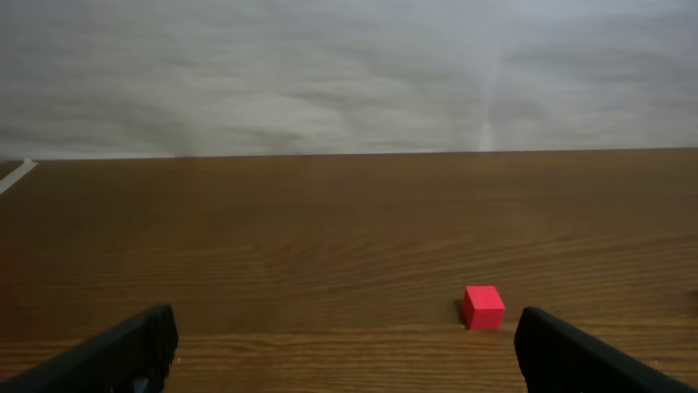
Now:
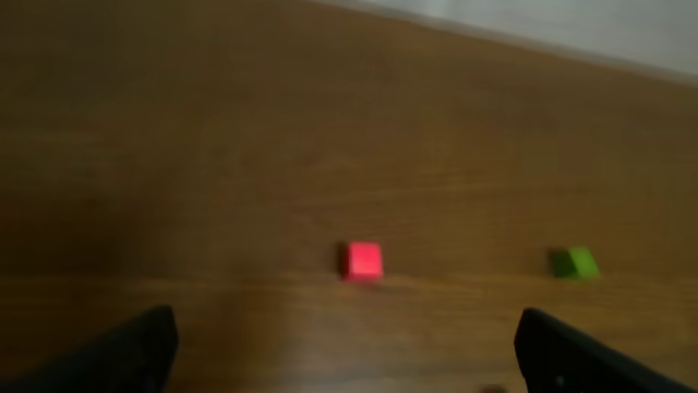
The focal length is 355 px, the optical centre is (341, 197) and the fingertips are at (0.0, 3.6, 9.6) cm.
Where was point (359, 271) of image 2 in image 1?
[481, 308]
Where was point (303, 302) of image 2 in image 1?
[433, 349]
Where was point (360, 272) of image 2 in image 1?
[482, 308]
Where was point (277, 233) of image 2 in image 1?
[397, 297]
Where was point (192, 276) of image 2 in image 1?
[329, 331]
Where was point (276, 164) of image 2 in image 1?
[385, 250]
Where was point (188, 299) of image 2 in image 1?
[328, 349]
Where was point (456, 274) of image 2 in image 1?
[586, 317]
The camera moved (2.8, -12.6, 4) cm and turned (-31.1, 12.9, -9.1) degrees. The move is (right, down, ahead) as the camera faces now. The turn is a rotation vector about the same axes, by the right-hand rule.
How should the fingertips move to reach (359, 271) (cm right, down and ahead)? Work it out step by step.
In image 1: (481, 308)
Lens distortion: small
Corrected for the turn = (481, 308) rotated by (31.1, -12.9, 9.1) degrees = (388, 123)
Shift in y = 123 − 271 = -148 px
Pixels from centre = 123 − 197 = -74 px
Depth = (focal length × move down − pixels from centre × move ahead) / shift = (355 × (-12.6) − (-74) × 4) / (-148) = (-4473 − (-296)) / (-148) = -4177 / (-148) = 28.2 cm
Right of the camera = (x − centre x) × depth / focal length = (359 − 341) × 28.2 / 355 = 1.4 cm
Down from the camera = (y − centre y) × depth / focal length = (271 − 197) × 28.2 / 355 = 5.9 cm
From the fingertips = (right, down, depth) − fingertips = (1.4, 5.9, 28.2) − (0.0, 3.6, 9.6) = (1.4, 2.3, 18.6) cm
Between the fingers? no
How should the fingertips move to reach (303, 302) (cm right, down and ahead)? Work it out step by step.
In image 1: (433, 349)
Lens distortion: small
Corrected for the turn = (433, 349) rotated by (31.1, -12.9, 9.1) degrees = (338, 152)
Shift in y = 152 − 302 = -150 px
Pixels from centre = 152 − 197 = -45 px
Depth = (focal length × move down − pixels from centre × move ahead) / shift = (355 × (-12.6) − (-45) × 4) / (-150) = (-4473 − (-180)) / (-150) = -4293 / (-150) = 28.6 cm
Right of the camera = (x − centre x) × depth / focal length = (303 − 341) × 28.6 / 355 = -3.1 cm
Down from the camera = (y − centre y) × depth / focal length = (302 − 197) × 28.6 / 355 = 8.5 cm
From the fingertips = (right, down, depth) − fingertips = (-3.1, 8.5, 28.6) − (0.0, 3.6, 9.6) = (-3.1, 4.9, 19.0) cm
Between the fingers? no
